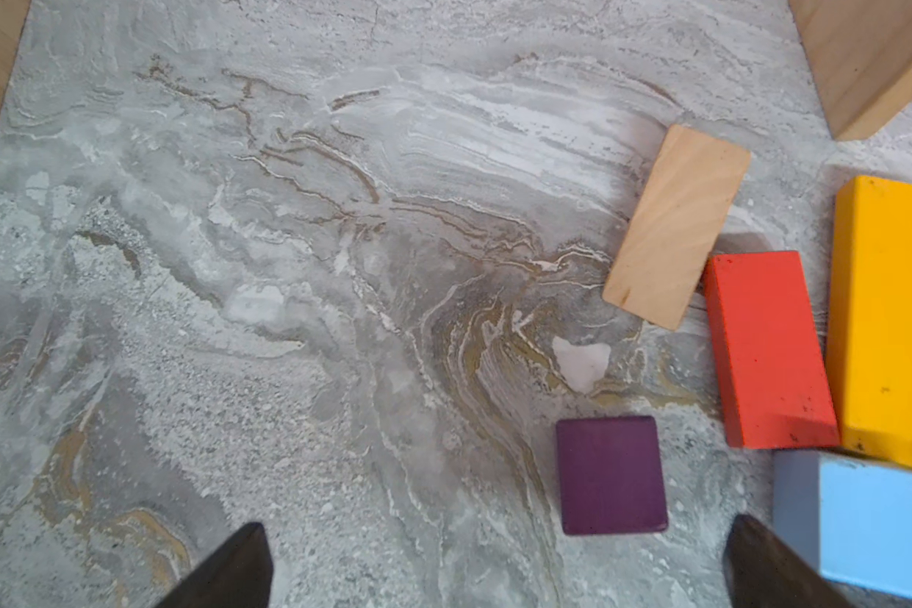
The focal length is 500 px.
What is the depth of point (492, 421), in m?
0.18
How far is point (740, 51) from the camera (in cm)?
21.4
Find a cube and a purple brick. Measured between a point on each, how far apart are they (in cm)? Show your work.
Cube: pixel (855, 512), depth: about 13.4 cm
Purple brick: pixel (610, 456), depth: about 14.3 cm
Gap across the image: about 6.5 cm
Depth gap = 14.3 - 13.4 = 0.9 cm
Distance = sqrt(gap across the image^2 + depth gap^2) = sqrt(6.5^2 + 0.9^2) = 6.6 cm
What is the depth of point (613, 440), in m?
0.14
